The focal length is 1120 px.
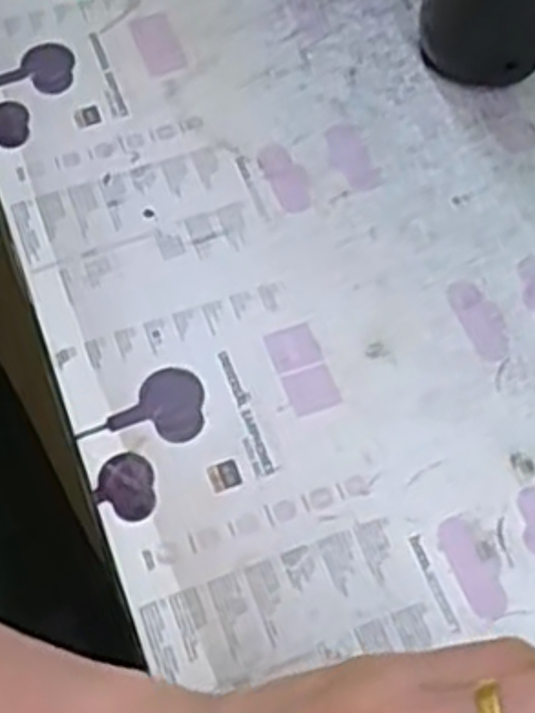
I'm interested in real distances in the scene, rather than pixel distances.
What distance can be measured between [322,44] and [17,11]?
0.140 metres

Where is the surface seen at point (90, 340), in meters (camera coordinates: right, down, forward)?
(-0.067, -0.006, 0.424)

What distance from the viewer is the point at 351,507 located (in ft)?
1.282

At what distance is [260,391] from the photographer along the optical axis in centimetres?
41.3

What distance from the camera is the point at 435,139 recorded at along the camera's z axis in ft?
1.542

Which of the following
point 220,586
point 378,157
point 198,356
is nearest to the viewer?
point 220,586

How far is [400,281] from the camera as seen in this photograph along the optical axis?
436mm

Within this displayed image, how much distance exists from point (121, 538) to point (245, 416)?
6.2cm

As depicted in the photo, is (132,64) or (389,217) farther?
(132,64)

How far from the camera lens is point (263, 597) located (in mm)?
375

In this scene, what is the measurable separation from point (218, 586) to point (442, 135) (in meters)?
0.216

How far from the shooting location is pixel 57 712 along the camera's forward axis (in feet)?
0.936

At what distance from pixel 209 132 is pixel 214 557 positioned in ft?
0.619

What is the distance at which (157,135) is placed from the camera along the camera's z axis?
1.551ft

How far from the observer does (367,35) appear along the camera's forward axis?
1.640 feet

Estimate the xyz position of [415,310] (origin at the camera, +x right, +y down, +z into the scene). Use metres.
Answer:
(0.057, -0.018, 0.430)

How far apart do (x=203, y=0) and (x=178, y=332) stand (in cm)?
17.8

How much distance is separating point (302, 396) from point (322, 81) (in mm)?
155

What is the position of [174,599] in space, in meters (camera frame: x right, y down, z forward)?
(-0.031, 0.081, 0.375)

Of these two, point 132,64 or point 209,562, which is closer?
point 209,562

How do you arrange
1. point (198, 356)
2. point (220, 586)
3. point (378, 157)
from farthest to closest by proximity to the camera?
point (378, 157) > point (198, 356) > point (220, 586)

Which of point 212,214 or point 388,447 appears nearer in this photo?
point 388,447

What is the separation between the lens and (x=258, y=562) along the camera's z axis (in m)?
0.381
